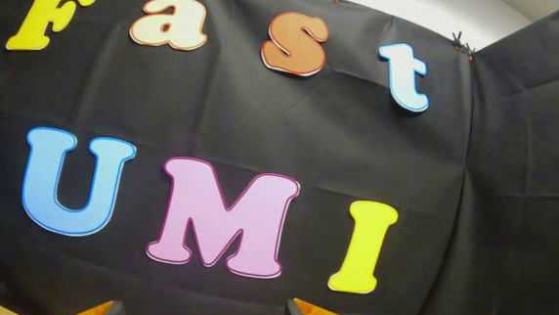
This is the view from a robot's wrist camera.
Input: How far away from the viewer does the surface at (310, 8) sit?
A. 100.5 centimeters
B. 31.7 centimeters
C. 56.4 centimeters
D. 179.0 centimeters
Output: A
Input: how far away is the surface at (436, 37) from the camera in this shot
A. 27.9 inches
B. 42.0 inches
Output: B
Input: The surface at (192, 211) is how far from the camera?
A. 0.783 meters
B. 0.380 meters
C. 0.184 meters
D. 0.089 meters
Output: A
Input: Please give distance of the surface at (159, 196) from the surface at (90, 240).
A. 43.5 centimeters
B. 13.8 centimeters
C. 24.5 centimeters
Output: C
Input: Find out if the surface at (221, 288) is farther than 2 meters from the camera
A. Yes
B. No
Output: B
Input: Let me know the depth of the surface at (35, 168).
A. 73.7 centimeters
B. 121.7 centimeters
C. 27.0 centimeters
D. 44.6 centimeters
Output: A
